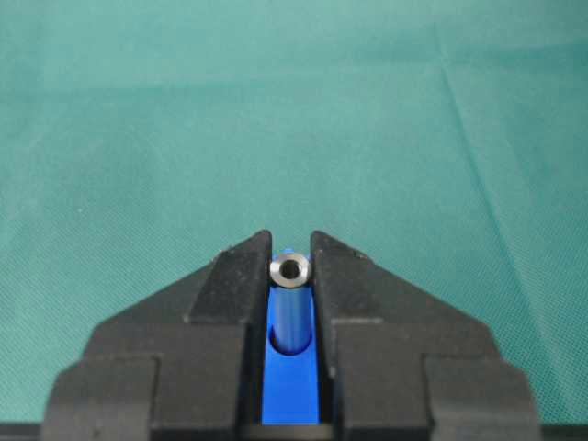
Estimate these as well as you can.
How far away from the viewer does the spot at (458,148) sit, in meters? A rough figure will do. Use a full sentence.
The spot at (458,148) lies at roughly 0.29 meters from the camera.
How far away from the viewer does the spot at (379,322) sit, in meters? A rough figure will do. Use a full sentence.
The spot at (379,322) lies at roughly 0.10 meters from the camera.
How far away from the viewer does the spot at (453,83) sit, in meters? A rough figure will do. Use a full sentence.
The spot at (453,83) lies at roughly 0.31 meters from the camera.
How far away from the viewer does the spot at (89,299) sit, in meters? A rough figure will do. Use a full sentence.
The spot at (89,299) lies at roughly 0.25 meters from the camera.
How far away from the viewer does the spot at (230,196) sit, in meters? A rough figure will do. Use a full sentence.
The spot at (230,196) lies at roughly 0.27 meters from the camera.
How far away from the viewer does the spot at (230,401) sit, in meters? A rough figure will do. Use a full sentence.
The spot at (230,401) lies at roughly 0.08 meters from the camera.
